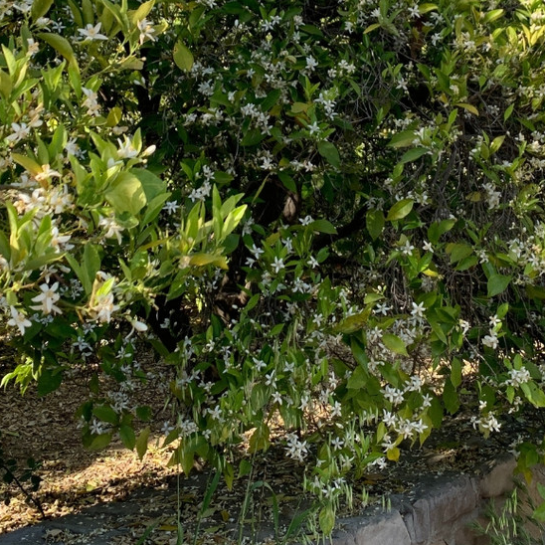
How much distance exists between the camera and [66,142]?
5.22ft

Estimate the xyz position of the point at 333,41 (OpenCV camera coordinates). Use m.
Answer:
(0.20, -0.74, 2.75)

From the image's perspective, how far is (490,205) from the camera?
2642 mm

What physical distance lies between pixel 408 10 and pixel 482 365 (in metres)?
1.12

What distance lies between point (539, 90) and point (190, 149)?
1.10 meters

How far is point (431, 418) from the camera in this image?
2.64 metres

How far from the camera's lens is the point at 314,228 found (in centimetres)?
251

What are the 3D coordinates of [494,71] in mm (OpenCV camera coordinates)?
(673, -609, 2581)

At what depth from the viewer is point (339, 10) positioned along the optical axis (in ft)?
9.28

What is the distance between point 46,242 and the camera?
138cm

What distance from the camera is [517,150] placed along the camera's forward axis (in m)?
2.82

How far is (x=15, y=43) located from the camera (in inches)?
87.3

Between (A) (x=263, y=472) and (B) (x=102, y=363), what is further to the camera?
(A) (x=263, y=472)

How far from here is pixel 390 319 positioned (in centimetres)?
239

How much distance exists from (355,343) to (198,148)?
2.62 feet

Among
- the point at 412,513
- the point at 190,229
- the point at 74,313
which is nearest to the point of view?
the point at 190,229

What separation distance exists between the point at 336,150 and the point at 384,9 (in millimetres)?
457

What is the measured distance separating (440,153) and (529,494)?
1.51 m

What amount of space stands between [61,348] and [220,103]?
86 cm

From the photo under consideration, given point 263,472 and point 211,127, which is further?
point 263,472

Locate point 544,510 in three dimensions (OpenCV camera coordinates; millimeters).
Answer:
(800, 698, 2580)

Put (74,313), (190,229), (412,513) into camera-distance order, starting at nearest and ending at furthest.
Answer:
(190,229)
(74,313)
(412,513)
